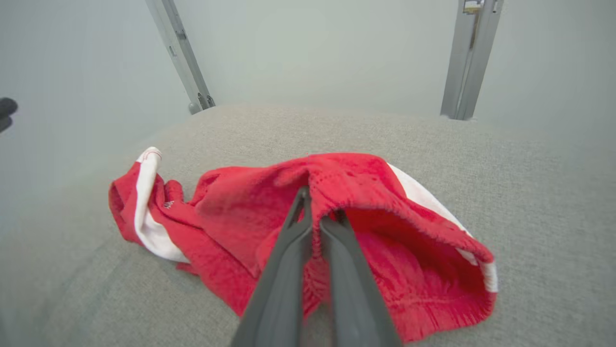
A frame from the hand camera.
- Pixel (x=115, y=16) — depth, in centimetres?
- approximately 71.1 centimetres
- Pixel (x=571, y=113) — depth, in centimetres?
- approximately 46.5 centimetres
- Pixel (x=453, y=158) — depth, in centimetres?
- approximately 25.3 centimetres
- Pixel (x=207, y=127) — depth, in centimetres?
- approximately 43.9 centimetres
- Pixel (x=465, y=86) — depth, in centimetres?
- approximately 55.1 centimetres
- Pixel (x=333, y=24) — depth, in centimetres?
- approximately 63.4 centimetres
